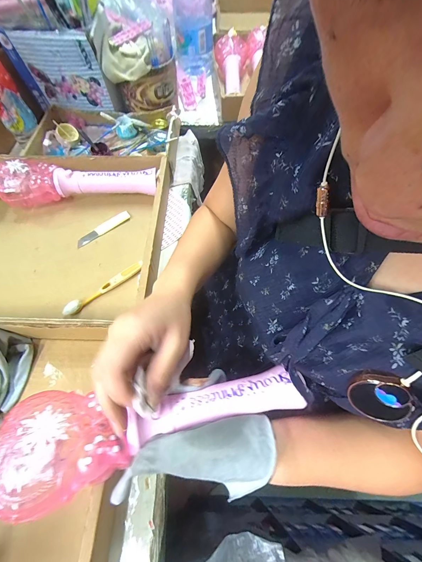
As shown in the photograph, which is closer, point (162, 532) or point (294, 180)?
point (294, 180)

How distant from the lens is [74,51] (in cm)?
47.7

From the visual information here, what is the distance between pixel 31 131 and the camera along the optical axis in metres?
0.521

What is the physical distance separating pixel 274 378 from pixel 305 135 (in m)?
0.225

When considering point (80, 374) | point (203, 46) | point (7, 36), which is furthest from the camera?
point (203, 46)

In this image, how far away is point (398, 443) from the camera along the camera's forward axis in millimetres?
236

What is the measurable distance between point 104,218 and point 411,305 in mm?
458

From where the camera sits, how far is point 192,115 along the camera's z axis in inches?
25.89

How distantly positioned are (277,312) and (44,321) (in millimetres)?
287

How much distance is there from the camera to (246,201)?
0.255 meters

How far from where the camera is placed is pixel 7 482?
0.536 feet

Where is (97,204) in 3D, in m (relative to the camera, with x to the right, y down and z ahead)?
(-0.222, -0.146, 0.475)

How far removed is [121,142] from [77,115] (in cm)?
12.3

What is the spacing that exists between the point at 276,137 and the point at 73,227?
39.3cm

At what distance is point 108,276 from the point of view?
392 millimetres

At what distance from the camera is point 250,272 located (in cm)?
28.7

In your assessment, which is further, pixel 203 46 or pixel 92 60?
pixel 203 46

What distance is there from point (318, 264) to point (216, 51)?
0.813 m

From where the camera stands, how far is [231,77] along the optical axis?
0.679 m

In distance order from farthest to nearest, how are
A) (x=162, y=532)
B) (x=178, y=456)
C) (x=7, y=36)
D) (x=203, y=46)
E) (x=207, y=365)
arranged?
(x=203, y=46) → (x=7, y=36) → (x=207, y=365) → (x=162, y=532) → (x=178, y=456)

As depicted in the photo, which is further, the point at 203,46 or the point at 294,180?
the point at 203,46

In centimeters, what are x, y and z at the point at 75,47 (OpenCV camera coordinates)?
(-25.4, -43.6, 46.9)

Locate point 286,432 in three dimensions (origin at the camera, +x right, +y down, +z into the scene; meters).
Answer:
(0.078, 0.157, 0.245)
